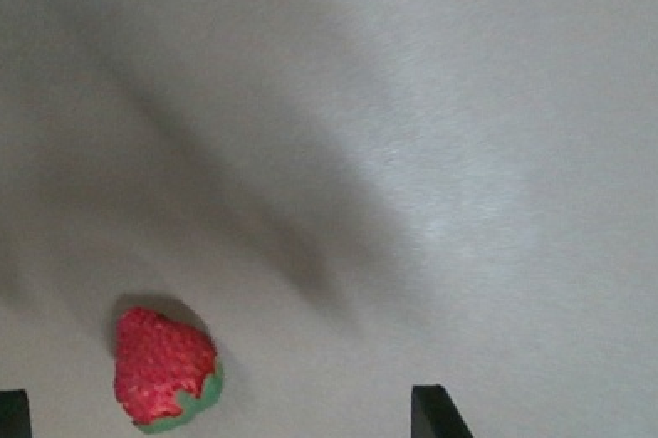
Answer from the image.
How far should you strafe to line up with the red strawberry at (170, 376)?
1.5 centimetres to the left
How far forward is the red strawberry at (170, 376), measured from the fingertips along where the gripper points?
1.2 centimetres
